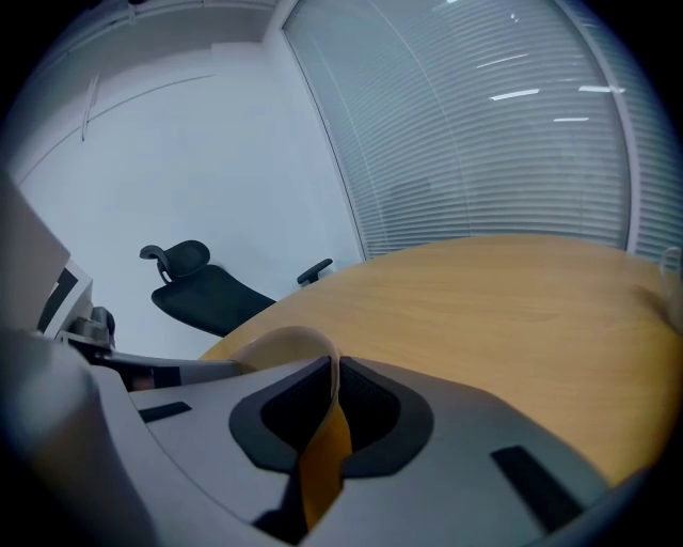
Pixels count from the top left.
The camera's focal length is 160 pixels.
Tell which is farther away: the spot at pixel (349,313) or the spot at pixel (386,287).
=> The spot at pixel (386,287).
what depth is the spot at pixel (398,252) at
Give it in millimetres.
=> About 454 millimeters.
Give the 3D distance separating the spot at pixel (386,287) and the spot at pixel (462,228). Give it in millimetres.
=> About 427 millimeters.
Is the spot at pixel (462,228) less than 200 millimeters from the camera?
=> No.
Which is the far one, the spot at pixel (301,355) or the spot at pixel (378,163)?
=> The spot at pixel (378,163).
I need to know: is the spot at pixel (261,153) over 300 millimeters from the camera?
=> Yes.
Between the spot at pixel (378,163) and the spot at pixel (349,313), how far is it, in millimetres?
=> About 651 millimeters.
